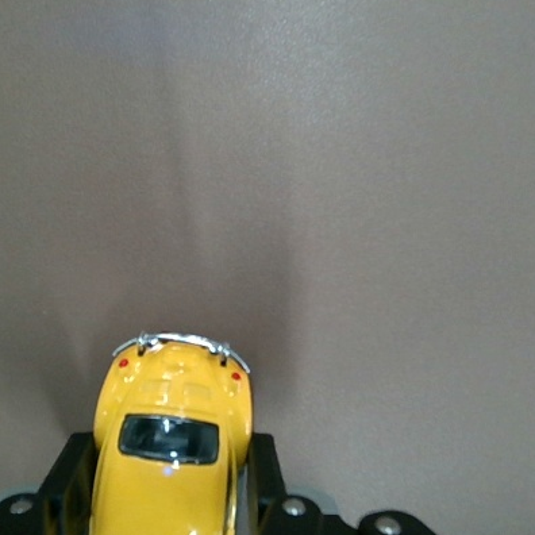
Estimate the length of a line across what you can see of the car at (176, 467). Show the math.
True size ≈ 3.7 cm
Endpoints: (97, 461), (237, 472)
Size in the image = √((237 − 97)² + (472 − 461)²) = 140 px
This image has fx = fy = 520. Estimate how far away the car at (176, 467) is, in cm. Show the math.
Depth = focal length × true size ÷ size in the image = 520 × 3.7 ÷ 140 = 13.7 cm
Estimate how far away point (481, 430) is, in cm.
16.7
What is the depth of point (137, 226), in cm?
16.2
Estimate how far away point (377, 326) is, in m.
0.164
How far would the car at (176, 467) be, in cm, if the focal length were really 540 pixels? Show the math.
Depth = focal length × true size ÷ size in the image = 540 × 3.7 ÷ 140 = 14.3 cm
